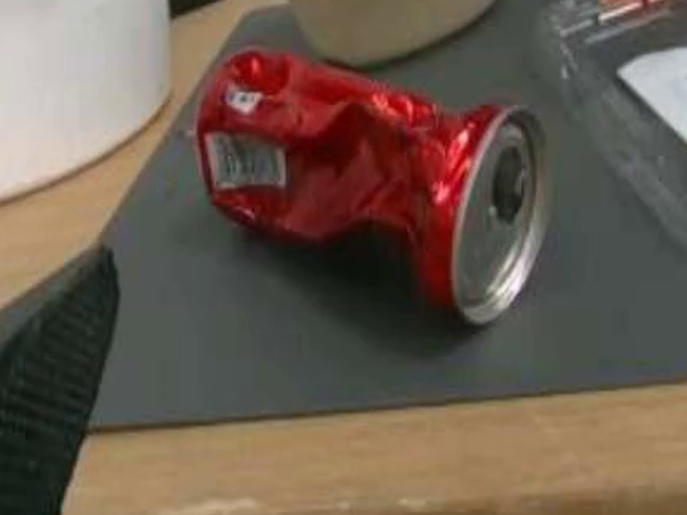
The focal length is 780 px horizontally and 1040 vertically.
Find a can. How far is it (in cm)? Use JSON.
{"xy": [369, 169], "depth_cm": 24.8}
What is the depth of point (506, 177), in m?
0.24
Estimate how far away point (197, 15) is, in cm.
62.3
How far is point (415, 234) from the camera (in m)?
0.23
